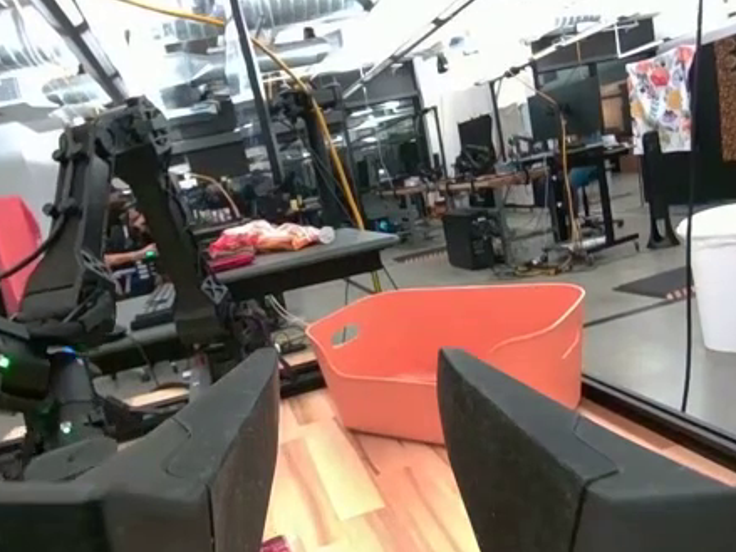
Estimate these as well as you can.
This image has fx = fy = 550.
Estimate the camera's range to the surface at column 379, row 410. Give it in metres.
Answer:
Somewhere near 0.565 metres.
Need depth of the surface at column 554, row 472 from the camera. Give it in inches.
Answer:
2.7 inches.
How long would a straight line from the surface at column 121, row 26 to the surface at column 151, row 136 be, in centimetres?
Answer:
The distance is about 418.2 centimetres.
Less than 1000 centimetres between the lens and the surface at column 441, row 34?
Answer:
Yes.
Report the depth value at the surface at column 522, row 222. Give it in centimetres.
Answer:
Its depth is about 507.4 centimetres.
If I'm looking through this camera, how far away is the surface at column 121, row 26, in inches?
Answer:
Looks like 156.8 inches.
